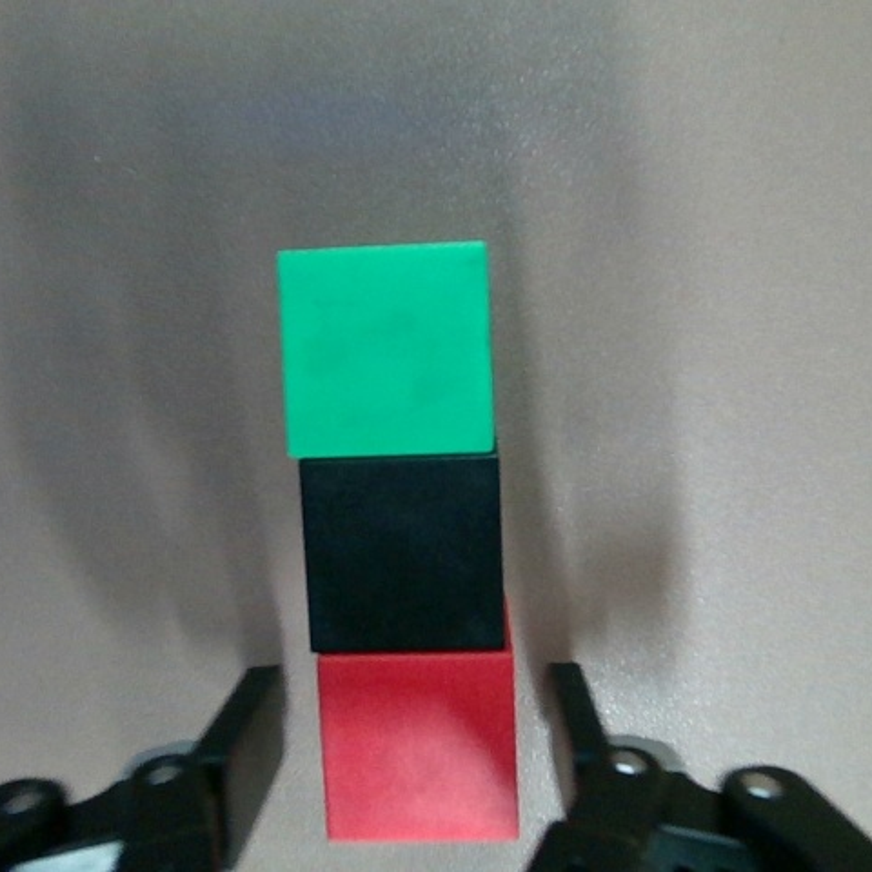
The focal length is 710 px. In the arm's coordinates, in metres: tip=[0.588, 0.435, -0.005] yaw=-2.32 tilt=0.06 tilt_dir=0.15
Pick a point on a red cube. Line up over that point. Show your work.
Red cube: pixel (418, 743)
Spot straight below the gripper: (414, 694)
Error right in the picture ≈ 0.005 m
Error up in the picture ≈ 0.012 m, after correcting for the viewing angle (in raw pixels, the point is below the landing spot)
Picture right, in the arm's axes = (cos(yaw), sin(yaw)) = (cos(-2.32), sin(-2.32)) = (-0.681, -0.732)
Picture up, in the arm's axes = (-sin(yaw), cos(yaw)) = (0.732, -0.681)
Move = error right · picture right + error up · picture up = 0.005 · (-0.681, -0.732) + 0.012 · (0.732, -0.681) = (0.005, -0.012) m
New position = tip + move = (0.588, 0.435) + (0.005, -0.012) = (0.593, 0.423) m
Length of the move = √(0.005² + (-0.012)²) = 0.013 m
Lined up before moving (within 0.02 m)? 0.013 < 0.02, so yes
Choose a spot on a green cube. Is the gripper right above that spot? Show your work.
Green cube: pixel (386, 349)
Spot straight below the gripper: (414, 694)
Error right in the picture ≈ 0.002 m
Error up in the picture ≈ 0.077 m
Picture right, in the arm's axes = (cos(yaw), sin(yaw)) = (cos(-2.32), sin(-2.32)) = (-0.681, -0.732)
Picture up, in the arm's axes = (-sin(yaw), cos(yaw)) = (0.732, -0.681)
Move = error right · picture right + error up · picture up = 0.002 · (-0.681, -0.732) + 0.077 · (0.732, -0.681) = (0.055, -0.054) m
New position = tip + move = (0.588, 0.435) + (0.055, -0.054) = (0.643, 0.381) m
Length of the move = √(0.055² + (-0.054)²) = 0.077 m
Lined up (within 0.02 m)? 0.077 ≥ 0.02, so no
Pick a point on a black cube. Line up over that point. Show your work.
Black cube: pixel (404, 551)
Spot straight below the gripper: (414, 694)
Error right in the picture ≈ 0.004 m
Error up in the picture ≈ 0.044 m
Picture right, in the arm's axes = (cos(yaw), sin(yaw)) = (cos(-2.32), sin(-2.32)) = (-0.681, -0.732)
Picture up, in the arm's axes = (-sin(yaw), cos(yaw)) = (0.732, -0.681)
Move = error right · picture right + error up · picture up = 0.004 · (-0.681, -0.732) + 0.044 · (0.732, -0.681) = (0.029, -0.033) m
New position = tip + move = (0.588, 0.435) + (0.029, -0.033) = (0.617, 0.402) m
Length of the move = √(0.029² + (-0.033)²) = 0.044 m
Lined up before moving (within 0.02 m)? 0.044 ≥ 0.02, so no
